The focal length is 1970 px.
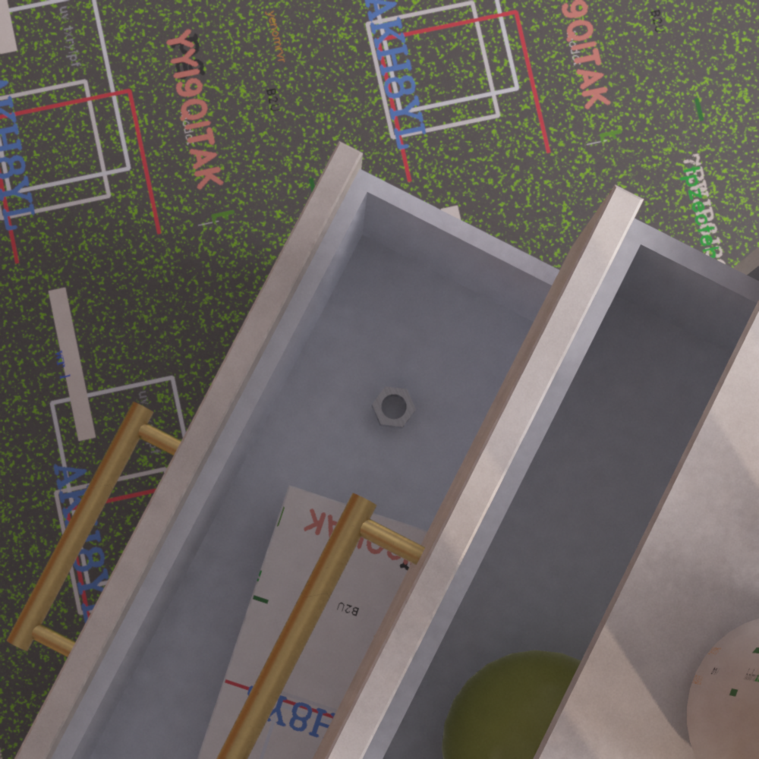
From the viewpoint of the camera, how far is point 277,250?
117.7cm

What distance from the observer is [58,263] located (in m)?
1.172

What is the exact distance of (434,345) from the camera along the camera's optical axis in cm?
100.6

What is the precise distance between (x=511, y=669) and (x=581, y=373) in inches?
5.58

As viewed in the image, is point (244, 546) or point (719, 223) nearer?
point (244, 546)

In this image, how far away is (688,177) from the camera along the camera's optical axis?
1190 millimetres

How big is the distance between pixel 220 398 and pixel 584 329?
19.1 centimetres

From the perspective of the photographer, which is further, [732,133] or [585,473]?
[732,133]

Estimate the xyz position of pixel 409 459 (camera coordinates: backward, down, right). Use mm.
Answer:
(-998, 41, 15)

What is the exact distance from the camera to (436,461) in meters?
0.999

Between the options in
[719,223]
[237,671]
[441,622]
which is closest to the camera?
[441,622]

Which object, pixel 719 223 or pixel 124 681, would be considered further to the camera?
pixel 719 223

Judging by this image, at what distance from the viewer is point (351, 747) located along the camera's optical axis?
2.320 ft

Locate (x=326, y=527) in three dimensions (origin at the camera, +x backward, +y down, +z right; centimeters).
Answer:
(-92.6, 6.9, -2.5)

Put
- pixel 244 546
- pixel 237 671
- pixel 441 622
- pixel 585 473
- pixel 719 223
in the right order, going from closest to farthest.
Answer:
pixel 441 622 → pixel 585 473 → pixel 237 671 → pixel 244 546 → pixel 719 223

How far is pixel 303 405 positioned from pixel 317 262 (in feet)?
0.388

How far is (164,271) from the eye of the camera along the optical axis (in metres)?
1.174

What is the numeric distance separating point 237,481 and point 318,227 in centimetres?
17.2

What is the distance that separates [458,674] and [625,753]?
0.155 m

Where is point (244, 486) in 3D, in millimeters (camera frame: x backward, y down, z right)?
(-994, 54, -68)

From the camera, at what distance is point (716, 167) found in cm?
119.1

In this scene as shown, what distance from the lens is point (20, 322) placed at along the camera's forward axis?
116.7 centimetres

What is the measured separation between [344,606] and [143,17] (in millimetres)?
441
